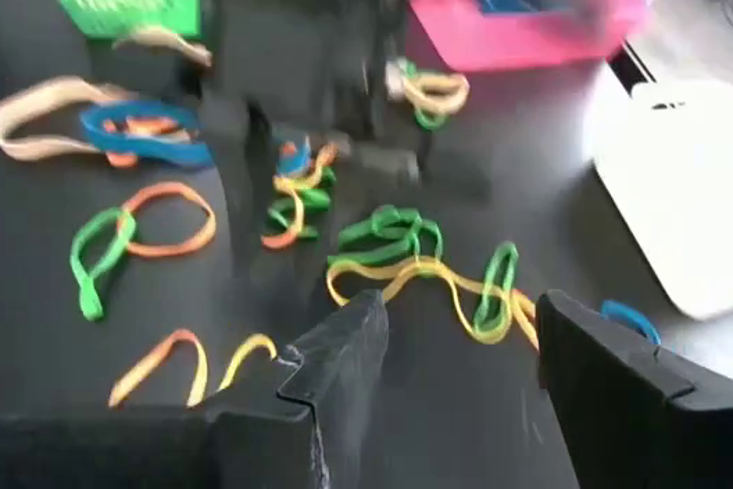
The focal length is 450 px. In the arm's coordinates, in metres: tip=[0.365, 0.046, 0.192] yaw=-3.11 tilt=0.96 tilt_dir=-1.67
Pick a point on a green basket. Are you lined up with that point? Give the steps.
Green basket: at (117, 15)
Spot straight below the gripper: (383, 445)
Offset right in the image ≈ -0.244 m
Offset up in the image ≈ 0.314 m
Image right, in the arm's axes = (cos(yaw), sin(yaw)) = (cos(-3.11), sin(-3.11)) = (-1.000, -0.032)
Image up, in the arm's axes = (-sin(yaw), cos(yaw)) = (0.032, -1.000)
Move = offset right · image right + offset up · image up = -0.244 · (-1.000, -0.032) + 0.314 · (0.032, -1.000) = (0.254, -0.306) m
Goal = tip + move = (0.365, 0.046) + (0.254, -0.306) = (0.619, -0.260) m
Distance to move = √(0.254² + (-0.306)²) = 0.398 m
Lined up (within 0.02 m)? 0.398 ≥ 0.02, so no
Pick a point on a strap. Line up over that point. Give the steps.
Strap: at (111, 216)
Spot straight below the gripper: (383, 445)
Offset right in the image ≈ -0.193 m
Offset up in the image ≈ 0.133 m
Image right, in the arm's axes = (cos(yaw), sin(yaw)) = (cos(-3.11), sin(-3.11)) = (-1.000, -0.032)
Image up, in the arm's axes = (-sin(yaw), cos(yaw)) = (0.032, -1.000)
Move = offset right · image right + offset up · image up = -0.193 · (-1.000, -0.032) + 0.133 · (0.032, -1.000) = (0.197, -0.127) m
Goal = tip + move = (0.365, 0.046) + (0.197, -0.127) = (0.562, -0.081) m
Distance to move = √(0.197² + (-0.127)²) = 0.234 m
Lined up before the move (within 0.02 m)? 0.234 ≥ 0.02, so no
